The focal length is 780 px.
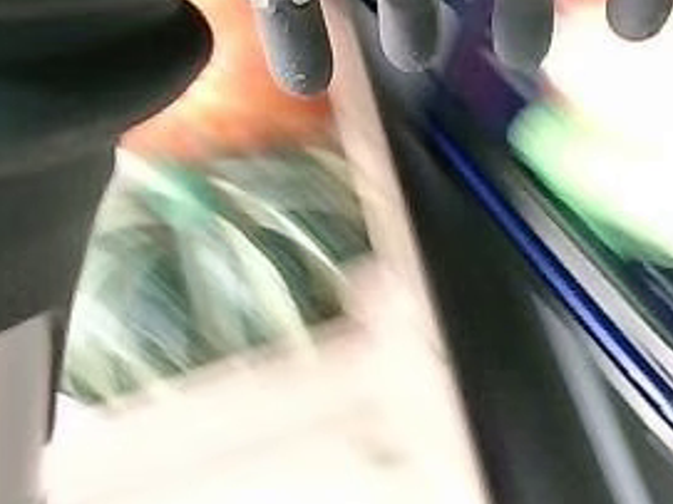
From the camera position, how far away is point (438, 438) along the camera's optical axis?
41.0 centimetres

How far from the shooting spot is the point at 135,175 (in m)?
0.506

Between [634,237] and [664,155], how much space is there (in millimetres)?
59

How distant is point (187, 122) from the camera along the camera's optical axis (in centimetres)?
54.7

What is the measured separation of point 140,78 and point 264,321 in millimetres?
385

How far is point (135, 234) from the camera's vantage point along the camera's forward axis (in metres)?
0.471

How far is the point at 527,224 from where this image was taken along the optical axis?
50.0cm

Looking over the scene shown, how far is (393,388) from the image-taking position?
0.426 meters

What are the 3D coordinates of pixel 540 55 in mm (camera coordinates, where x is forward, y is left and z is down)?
(178, -48, -46)

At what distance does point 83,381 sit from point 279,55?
335 mm

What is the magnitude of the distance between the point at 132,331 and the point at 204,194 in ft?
0.302

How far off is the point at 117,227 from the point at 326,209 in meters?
0.118

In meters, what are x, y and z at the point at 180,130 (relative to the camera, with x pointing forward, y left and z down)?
(0.542, 0.100, -0.081)

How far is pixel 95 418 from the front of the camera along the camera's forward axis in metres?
0.447

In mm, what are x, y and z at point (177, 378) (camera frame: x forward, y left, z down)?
(444, 83, 68)

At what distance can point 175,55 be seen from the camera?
73mm

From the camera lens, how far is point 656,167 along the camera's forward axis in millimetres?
463
